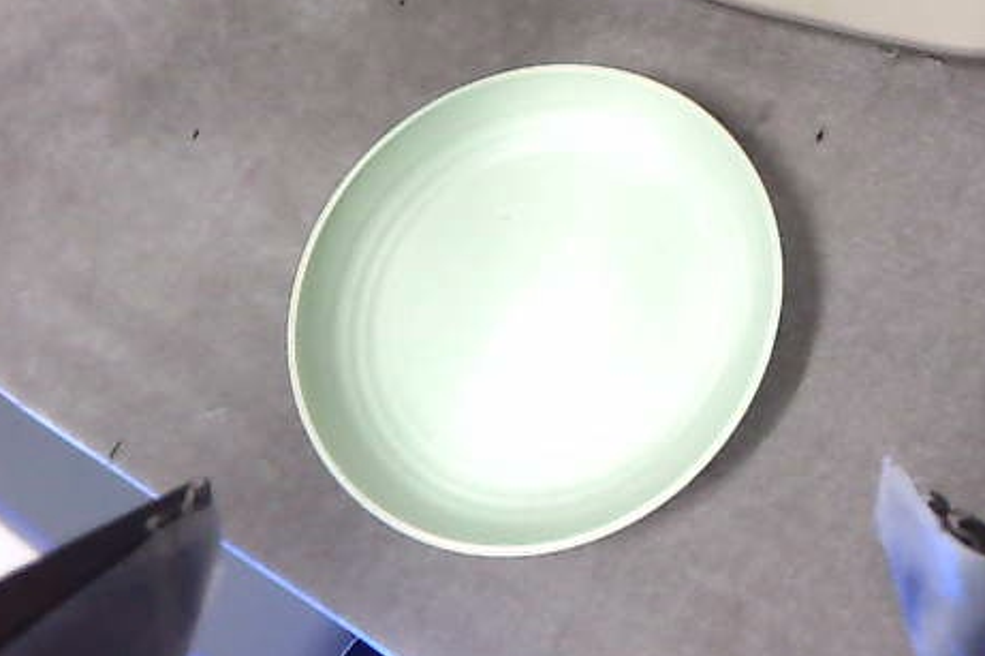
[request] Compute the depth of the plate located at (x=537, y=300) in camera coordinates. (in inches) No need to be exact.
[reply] 15
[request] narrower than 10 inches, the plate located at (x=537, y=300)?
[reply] Yes
